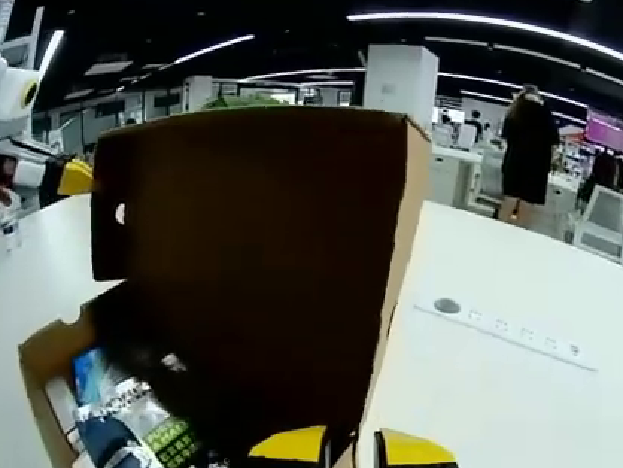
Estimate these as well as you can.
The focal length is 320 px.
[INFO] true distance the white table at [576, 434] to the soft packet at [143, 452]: 39.6 centimetres
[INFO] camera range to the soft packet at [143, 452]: 14.8 centimetres
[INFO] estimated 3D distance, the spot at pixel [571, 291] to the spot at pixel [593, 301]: 5.6 centimetres
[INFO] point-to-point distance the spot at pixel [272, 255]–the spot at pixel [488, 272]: 49.8 centimetres
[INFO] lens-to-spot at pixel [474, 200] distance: 286.6 centimetres
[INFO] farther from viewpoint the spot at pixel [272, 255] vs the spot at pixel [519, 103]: The spot at pixel [519, 103]
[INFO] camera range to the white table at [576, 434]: 18.8 centimetres
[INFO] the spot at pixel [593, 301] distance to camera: 42.6 centimetres
